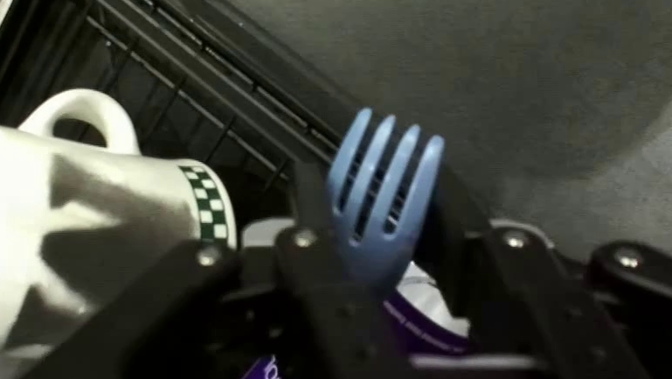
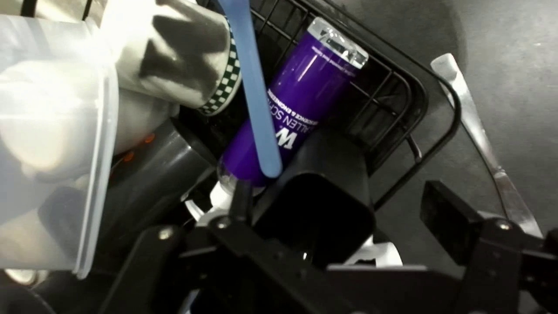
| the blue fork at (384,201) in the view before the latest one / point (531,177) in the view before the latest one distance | 141 millimeters |
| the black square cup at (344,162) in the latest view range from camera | 207 millimeters |
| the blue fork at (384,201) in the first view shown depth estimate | 158 millimeters |
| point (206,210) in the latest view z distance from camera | 327 millimeters |
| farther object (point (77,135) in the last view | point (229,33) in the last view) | point (229,33) in the last view |
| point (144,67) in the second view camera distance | 213 millimeters |
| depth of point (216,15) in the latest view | 248 millimeters |
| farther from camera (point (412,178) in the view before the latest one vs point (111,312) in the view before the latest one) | point (412,178) in the view before the latest one |
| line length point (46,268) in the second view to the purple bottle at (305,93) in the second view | 229 millimeters |
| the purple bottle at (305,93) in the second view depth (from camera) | 227 millimeters |
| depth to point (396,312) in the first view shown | 201 millimeters |
